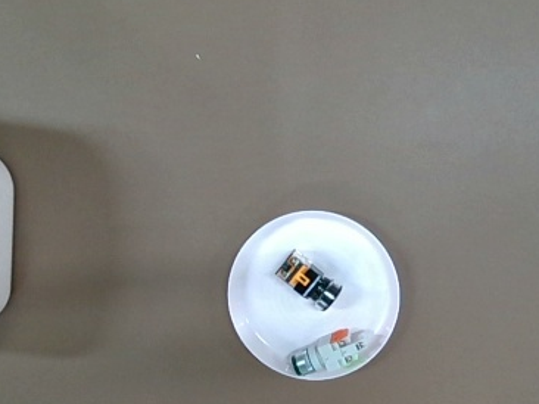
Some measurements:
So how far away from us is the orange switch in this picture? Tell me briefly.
Looks like 0.593 m.
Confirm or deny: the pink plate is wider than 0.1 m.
yes
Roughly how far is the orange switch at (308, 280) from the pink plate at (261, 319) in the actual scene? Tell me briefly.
Around 0.080 m, point to point.
